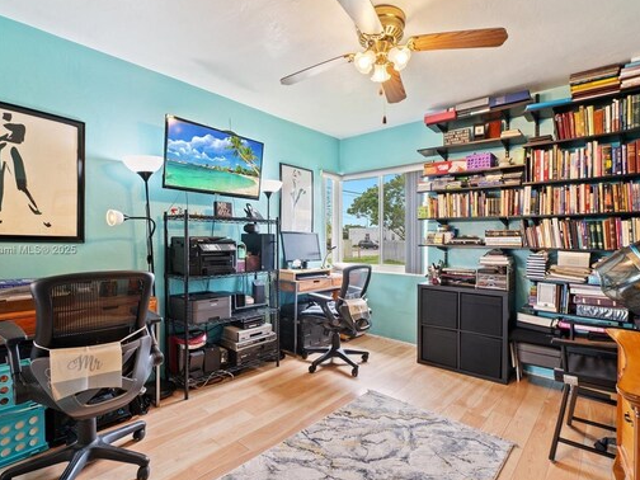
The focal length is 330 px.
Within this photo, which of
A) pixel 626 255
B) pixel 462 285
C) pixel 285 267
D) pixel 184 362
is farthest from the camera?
pixel 285 267

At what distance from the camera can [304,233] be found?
399 cm

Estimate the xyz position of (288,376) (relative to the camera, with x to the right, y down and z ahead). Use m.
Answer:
(-0.28, 1.25, 2.98)

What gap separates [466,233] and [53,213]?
358 cm

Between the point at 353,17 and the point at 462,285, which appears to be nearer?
the point at 353,17

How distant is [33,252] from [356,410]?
2486mm

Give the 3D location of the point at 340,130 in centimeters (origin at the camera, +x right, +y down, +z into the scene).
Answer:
(27, -140, 429)

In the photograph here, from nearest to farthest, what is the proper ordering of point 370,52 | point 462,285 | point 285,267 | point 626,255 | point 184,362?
point 626,255, point 370,52, point 184,362, point 462,285, point 285,267

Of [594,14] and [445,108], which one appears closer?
[594,14]

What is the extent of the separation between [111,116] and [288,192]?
1.90 m

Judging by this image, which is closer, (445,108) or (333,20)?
(333,20)

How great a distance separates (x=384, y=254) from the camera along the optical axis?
4351 mm

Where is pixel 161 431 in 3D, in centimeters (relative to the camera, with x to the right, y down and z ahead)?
(-103, 125, 212)

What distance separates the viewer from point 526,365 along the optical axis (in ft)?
9.93

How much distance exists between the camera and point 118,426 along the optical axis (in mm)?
2162

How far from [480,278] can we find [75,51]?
372 cm

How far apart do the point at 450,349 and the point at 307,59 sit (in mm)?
2856

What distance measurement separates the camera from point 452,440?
203 centimetres

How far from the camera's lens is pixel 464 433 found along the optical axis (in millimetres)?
2097

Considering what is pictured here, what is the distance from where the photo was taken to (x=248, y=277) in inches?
139

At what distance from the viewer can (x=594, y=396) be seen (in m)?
1.92

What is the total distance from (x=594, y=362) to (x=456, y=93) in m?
2.45

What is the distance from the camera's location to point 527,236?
2957 mm
